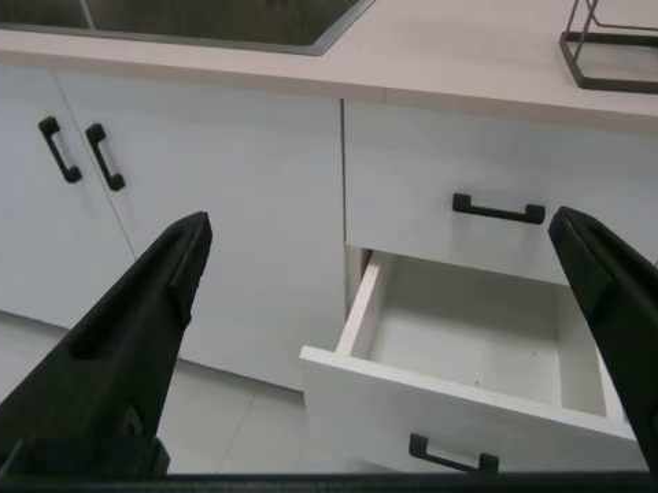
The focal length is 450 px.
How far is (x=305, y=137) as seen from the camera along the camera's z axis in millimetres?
515

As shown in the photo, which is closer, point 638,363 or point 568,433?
point 638,363

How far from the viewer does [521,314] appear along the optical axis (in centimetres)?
69.9

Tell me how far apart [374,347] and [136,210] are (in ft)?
1.360

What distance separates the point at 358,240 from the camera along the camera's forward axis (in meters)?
0.589

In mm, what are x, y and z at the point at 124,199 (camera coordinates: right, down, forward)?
(-303, -70, 682)

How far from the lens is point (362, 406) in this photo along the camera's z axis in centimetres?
48.4

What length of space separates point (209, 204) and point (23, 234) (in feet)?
1.411

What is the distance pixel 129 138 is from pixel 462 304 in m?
0.547

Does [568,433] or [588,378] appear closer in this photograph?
[568,433]

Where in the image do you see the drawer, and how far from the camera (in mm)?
(464, 343), 669 mm

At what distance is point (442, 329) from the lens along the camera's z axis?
689mm

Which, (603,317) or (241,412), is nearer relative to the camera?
(603,317)

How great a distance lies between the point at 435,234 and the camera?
21.48 inches

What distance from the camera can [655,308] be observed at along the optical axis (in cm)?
8.7

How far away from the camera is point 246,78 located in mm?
476

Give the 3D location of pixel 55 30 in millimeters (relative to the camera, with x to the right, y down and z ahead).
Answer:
(-356, -282, 605)

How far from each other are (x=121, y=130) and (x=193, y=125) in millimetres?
115
